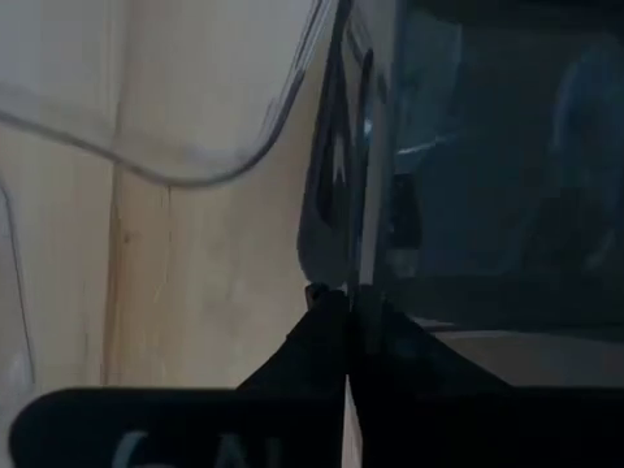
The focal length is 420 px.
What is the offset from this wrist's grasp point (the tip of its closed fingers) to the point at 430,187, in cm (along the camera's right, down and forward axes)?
(5.3, -4.5, 11.5)

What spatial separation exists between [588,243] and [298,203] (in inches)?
6.44

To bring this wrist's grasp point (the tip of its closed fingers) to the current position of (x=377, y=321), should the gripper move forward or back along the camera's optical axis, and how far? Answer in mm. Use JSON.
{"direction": "back", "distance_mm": 26}

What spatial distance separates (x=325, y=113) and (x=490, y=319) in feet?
0.47

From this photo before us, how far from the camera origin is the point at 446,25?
223 mm

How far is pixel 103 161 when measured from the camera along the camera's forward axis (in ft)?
0.76

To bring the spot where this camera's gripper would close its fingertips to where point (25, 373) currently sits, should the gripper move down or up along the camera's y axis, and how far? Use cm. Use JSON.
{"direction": "down", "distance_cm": 6.1}

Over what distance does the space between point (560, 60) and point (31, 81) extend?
0.940ft

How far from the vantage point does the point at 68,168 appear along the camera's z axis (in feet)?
0.75

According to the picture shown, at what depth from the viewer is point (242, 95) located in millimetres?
233

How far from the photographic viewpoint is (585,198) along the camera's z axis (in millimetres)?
232

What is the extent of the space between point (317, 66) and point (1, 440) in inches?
11.11

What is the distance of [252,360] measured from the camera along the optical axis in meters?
0.25

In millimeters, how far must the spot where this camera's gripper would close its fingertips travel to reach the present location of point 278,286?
141

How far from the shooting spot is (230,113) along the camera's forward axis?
0.23 m

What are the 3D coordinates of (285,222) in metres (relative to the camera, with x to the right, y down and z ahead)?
(-0.015, -0.006, 0.244)

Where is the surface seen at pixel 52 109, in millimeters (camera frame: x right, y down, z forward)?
(-140, -67, 226)

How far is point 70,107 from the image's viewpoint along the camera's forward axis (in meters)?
0.23

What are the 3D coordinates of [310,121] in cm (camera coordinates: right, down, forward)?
(-0.1, -6.3, 23.8)

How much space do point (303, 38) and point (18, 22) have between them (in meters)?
0.15

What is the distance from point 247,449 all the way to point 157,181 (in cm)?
22.1

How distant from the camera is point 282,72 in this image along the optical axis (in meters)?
0.23
